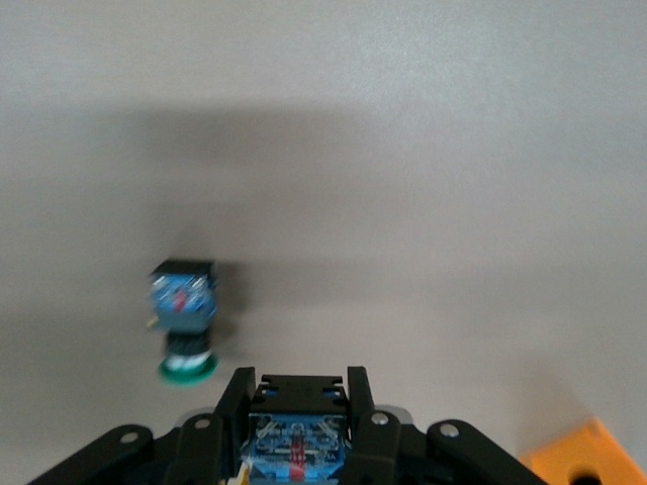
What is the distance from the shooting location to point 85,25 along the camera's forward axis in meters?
0.22

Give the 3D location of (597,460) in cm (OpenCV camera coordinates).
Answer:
(19.9, 15.9, 28.5)

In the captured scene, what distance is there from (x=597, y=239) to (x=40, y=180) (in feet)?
1.19

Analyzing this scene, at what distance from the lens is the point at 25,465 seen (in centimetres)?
33.4

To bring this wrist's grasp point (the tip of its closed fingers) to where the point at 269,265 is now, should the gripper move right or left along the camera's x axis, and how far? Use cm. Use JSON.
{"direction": "left", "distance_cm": 2.7}

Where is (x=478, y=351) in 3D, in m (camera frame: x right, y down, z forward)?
(0.112, 0.079, 0.286)

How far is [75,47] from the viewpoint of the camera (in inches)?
8.69

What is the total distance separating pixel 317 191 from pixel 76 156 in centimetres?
15.2

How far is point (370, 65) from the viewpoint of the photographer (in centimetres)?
22.1

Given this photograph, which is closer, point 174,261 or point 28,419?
point 174,261

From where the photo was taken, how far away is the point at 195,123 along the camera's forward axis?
0.23 metres

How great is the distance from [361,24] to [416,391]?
25.5 centimetres

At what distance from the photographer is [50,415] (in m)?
0.32

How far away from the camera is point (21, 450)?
1.076ft

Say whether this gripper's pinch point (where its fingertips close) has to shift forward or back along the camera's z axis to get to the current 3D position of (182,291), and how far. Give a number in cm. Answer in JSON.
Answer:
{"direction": "forward", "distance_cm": 7.7}

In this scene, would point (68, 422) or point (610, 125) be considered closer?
point (610, 125)

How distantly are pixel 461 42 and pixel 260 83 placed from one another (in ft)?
0.38

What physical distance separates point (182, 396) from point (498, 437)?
10.08 inches

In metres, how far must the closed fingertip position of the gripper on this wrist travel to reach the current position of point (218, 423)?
0.05

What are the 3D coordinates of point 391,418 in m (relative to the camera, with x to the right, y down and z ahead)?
(0.020, 0.052, 0.116)

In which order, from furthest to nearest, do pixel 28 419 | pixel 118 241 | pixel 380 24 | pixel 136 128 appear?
pixel 28 419 → pixel 118 241 → pixel 136 128 → pixel 380 24

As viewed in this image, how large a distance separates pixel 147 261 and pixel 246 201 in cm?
8.3

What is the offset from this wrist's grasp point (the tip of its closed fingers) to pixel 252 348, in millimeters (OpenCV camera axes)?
(-44, 17, 125)

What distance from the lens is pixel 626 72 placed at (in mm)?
220

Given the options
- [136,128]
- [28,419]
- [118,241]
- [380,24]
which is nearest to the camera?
[380,24]

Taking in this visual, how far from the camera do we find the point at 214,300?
0.27 m

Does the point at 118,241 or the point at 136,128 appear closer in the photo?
the point at 136,128
